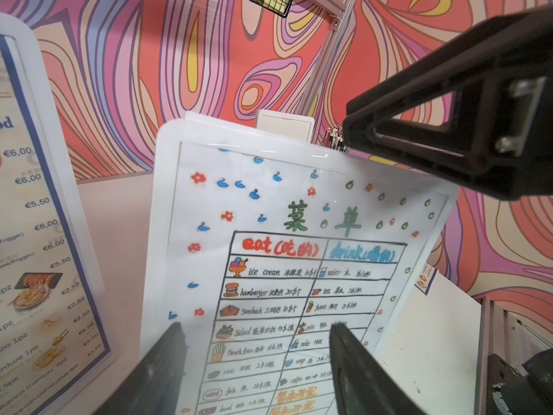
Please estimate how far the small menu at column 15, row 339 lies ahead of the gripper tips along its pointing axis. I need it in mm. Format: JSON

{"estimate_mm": 51}

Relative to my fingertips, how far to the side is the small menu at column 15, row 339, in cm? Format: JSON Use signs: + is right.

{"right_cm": -18.2}

